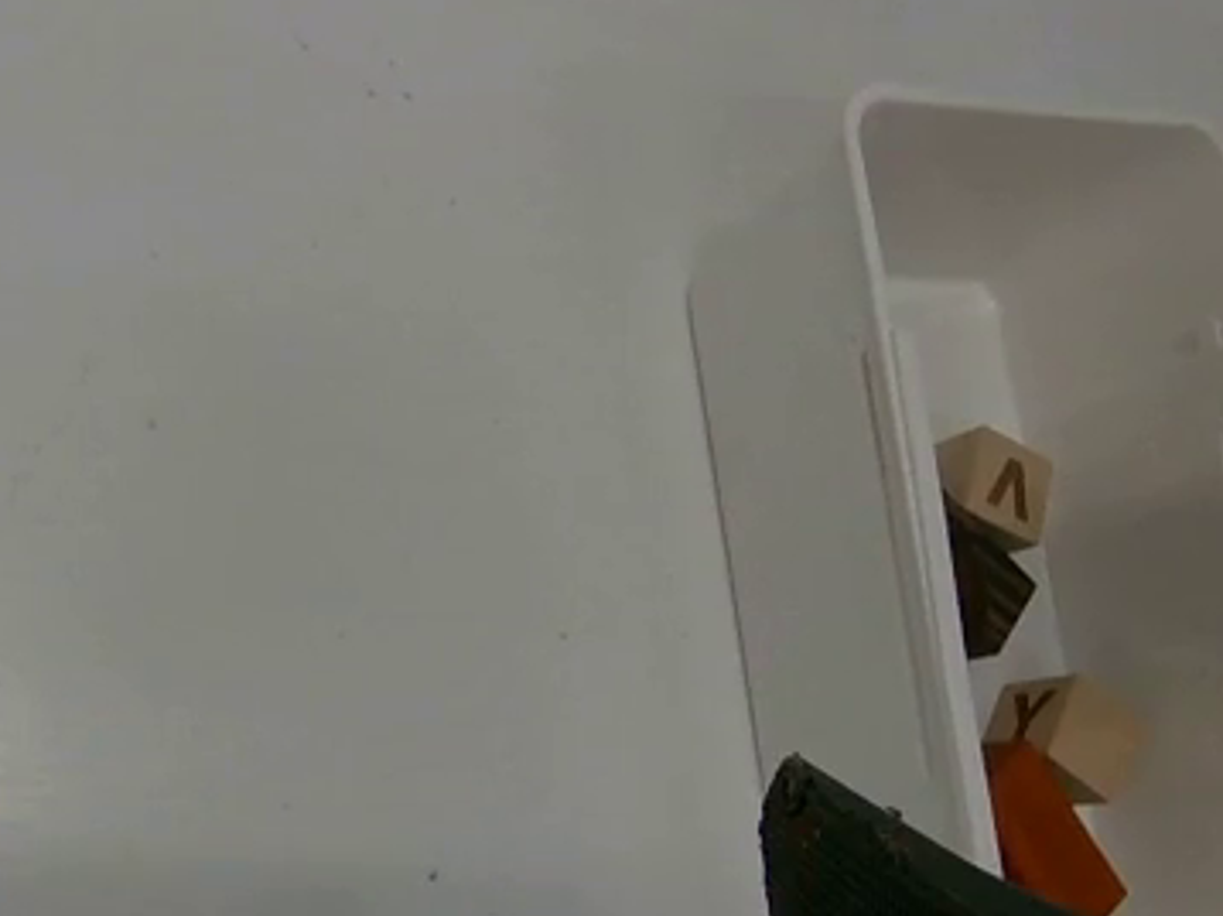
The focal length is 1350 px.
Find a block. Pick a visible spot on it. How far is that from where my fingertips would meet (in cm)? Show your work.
Where the fingertips would meet: at (361, 778), depth ≈ 14.9 cm
Block: at (999, 480), depth ≈ 41.4 cm
Forward = object depth − fingertip depth = 41.4 − 14.9 = 26.5 cm
Right of the fingertips ≈ 18.7 cm
Down from the fingertips ≈ -6.2 cm
Distance = √(forward² + right² + down²) = √(26.5² + 18.7² + (-6.2)²) = 33.0 cm
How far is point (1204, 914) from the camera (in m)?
0.409
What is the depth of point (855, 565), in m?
0.352
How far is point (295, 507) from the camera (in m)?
0.367
